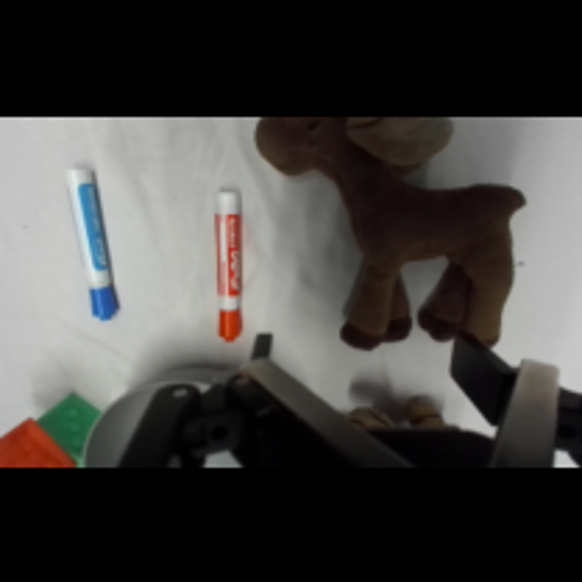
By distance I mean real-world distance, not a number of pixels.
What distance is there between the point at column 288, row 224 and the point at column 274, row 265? about 3.6 centimetres
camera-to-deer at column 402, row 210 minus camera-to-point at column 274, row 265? about -6.6 centimetres
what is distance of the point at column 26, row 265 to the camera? about 29.6 centimetres
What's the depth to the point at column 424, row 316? about 26.5 centimetres
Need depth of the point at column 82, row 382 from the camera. about 31.9 centimetres
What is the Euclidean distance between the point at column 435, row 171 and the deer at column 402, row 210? about 6.6 centimetres
